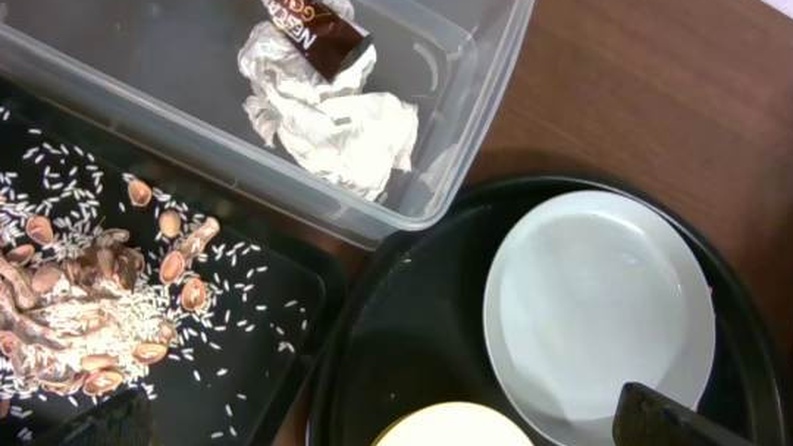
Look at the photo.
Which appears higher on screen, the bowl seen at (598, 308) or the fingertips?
The bowl seen at (598, 308).

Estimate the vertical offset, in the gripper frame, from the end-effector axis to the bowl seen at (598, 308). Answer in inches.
5.1 inches down.

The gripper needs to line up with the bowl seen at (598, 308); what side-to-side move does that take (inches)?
6.2 inches right.

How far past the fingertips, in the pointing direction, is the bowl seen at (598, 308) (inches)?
Approximately 9.1 inches.

